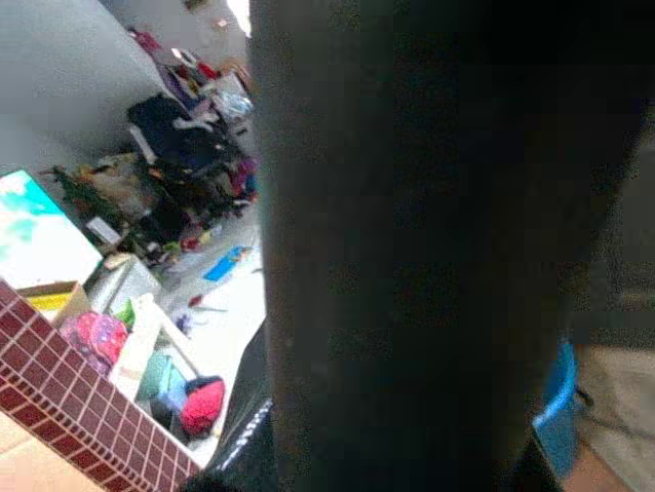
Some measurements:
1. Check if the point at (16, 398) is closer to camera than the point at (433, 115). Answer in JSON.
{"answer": false}
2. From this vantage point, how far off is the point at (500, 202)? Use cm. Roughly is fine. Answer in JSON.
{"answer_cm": 5}
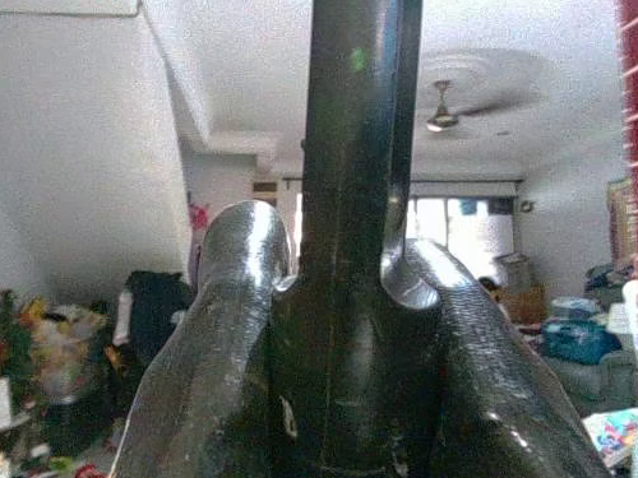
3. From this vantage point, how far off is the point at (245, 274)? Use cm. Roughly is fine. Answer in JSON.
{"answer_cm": 7}
